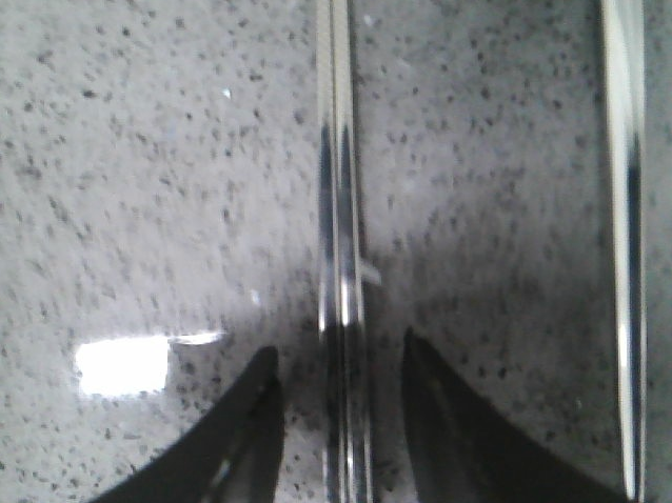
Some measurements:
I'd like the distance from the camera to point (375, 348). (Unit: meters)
0.126 m.
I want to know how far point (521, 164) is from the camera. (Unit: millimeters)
121 mm.
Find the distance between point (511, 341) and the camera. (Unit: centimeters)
12.4 cm.
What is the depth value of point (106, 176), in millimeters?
126 mm.
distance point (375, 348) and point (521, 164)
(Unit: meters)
0.055 m.
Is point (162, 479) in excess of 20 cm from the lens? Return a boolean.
False
